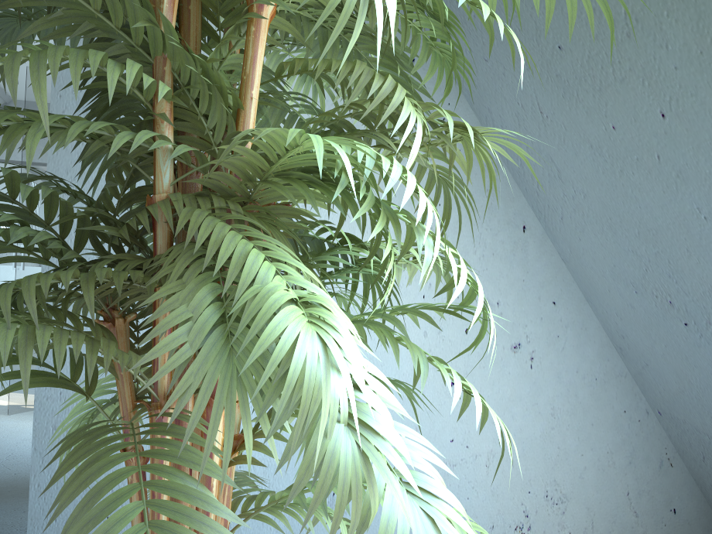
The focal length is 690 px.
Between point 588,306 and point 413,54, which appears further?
point 588,306

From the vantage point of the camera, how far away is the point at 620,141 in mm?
1614

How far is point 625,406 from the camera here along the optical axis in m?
2.23

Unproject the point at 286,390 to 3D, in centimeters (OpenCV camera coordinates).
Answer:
(-5, 9, 52)

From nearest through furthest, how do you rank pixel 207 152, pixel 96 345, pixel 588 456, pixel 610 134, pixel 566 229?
pixel 96 345 → pixel 207 152 → pixel 610 134 → pixel 566 229 → pixel 588 456

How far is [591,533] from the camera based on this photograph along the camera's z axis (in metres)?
2.19

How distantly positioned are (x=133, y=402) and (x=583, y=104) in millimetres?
1262

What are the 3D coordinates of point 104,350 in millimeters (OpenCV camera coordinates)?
(-250, 83, 681)

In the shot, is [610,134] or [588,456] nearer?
[610,134]

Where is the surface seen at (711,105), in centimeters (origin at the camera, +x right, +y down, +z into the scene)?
(69, -31, 133)

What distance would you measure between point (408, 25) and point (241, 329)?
1.97 ft

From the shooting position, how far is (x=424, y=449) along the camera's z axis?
687mm

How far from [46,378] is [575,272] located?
1.69 meters

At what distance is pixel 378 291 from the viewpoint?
105 cm

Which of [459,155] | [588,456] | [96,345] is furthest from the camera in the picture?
[588,456]

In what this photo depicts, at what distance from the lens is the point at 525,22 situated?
5.44ft

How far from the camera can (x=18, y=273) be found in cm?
180

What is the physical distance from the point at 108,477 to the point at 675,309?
1593 mm

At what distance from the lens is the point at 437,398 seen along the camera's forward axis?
2.07 m

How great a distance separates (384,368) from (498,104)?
834 millimetres

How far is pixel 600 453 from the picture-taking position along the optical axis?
2206 millimetres

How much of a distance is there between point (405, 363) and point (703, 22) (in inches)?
46.9

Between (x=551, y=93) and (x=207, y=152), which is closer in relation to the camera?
(x=207, y=152)
